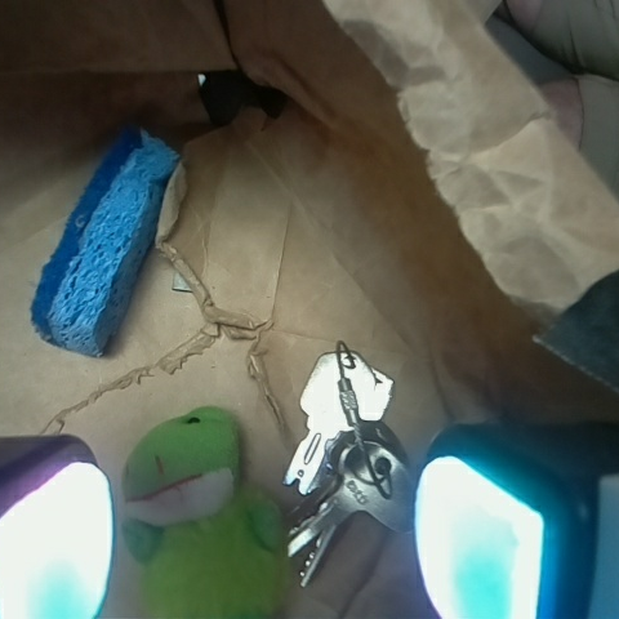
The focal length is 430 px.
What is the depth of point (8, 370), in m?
0.140
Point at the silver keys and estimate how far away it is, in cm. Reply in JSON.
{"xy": [346, 450], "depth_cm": 14.8}
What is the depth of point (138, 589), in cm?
13.0
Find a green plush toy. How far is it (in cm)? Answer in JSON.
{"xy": [200, 516], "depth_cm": 11.4}
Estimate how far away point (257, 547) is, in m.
0.114
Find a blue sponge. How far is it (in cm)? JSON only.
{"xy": [102, 245], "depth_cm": 12.7}
